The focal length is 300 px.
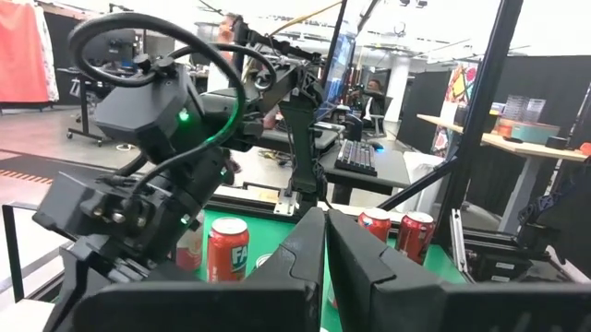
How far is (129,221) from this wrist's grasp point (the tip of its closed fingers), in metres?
0.171

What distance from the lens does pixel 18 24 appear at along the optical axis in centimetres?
405.6

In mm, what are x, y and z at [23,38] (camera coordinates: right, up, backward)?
(-3827, 1823, -4144)

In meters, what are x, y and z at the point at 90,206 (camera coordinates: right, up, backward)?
(-0.133, -0.024, -0.191)

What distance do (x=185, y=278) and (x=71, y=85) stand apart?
6156mm

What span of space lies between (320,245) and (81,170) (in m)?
3.573

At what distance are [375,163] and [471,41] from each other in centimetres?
467.5

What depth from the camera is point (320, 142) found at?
3.982 feet

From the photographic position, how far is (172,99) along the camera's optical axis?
0.218 meters

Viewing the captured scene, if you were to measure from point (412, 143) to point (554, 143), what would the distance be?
10.279ft

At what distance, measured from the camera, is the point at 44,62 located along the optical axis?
14.594ft

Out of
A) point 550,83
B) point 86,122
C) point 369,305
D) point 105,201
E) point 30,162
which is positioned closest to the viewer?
point 369,305

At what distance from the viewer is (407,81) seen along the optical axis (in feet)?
17.000

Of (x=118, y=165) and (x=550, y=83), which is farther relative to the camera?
(x=118, y=165)

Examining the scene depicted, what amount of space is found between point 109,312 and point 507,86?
3.923m

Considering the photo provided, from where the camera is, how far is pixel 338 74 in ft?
3.982

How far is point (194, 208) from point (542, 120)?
3.387 metres

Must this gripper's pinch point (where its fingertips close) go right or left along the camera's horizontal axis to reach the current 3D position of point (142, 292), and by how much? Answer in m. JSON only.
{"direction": "left", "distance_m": 0.028}

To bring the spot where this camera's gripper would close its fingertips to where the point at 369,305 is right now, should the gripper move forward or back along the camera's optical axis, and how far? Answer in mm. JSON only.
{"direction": "back", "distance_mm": 48}

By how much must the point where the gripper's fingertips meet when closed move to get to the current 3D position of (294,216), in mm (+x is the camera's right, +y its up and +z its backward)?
(-21, -104, -669)

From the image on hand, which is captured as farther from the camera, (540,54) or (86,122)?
(86,122)

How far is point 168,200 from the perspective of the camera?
252 millimetres

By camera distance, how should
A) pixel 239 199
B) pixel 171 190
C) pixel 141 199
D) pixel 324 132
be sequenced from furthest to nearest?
pixel 324 132, pixel 239 199, pixel 171 190, pixel 141 199

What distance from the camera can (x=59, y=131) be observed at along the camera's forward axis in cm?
403.7

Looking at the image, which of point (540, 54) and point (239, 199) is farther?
point (540, 54)

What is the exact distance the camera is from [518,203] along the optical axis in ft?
7.361

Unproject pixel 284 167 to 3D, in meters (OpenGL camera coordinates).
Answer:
(-0.163, 0.018, -3.700)
